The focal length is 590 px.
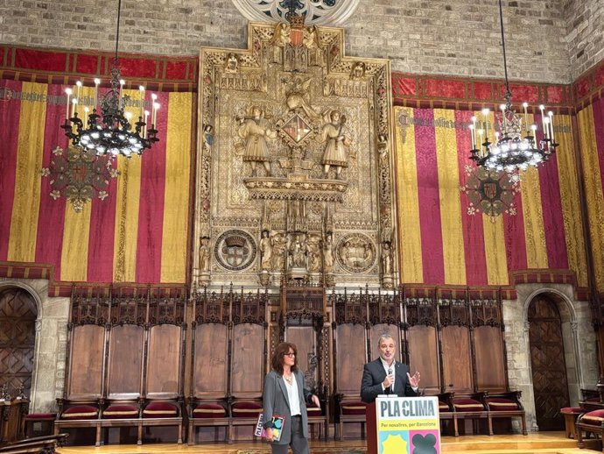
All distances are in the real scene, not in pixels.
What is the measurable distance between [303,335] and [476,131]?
612cm

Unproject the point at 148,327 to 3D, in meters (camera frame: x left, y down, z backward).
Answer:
(2.94, 1.92, -11.24)

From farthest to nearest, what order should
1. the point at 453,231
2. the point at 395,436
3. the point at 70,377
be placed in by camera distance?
the point at 453,231 → the point at 70,377 → the point at 395,436

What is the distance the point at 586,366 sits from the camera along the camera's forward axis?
12.3 m

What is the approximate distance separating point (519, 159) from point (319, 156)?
4.35 meters

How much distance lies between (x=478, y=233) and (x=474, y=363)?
112 inches

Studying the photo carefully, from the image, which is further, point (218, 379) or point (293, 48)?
point (293, 48)

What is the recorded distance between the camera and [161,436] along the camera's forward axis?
1055cm

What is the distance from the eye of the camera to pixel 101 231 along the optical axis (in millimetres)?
11711

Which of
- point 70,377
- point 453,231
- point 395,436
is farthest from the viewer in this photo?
point 453,231

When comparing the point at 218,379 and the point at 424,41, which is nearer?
the point at 218,379

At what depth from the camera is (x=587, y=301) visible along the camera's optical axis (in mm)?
12688

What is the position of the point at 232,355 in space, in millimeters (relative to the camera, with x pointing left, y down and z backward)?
(1328, 2446, -11219)

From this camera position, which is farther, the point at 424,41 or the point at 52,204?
the point at 424,41

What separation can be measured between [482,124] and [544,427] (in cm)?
675

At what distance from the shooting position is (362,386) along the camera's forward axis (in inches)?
219

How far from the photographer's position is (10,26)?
12406 millimetres

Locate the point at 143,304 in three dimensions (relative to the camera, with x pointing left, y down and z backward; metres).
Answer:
(3.07, 1.51, -11.43)

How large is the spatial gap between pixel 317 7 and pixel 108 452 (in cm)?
1056

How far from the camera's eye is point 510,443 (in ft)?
31.7

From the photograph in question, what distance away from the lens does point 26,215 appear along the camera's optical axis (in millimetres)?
11531

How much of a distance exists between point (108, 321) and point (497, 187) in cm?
879

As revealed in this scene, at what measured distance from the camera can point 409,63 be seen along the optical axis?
1372cm
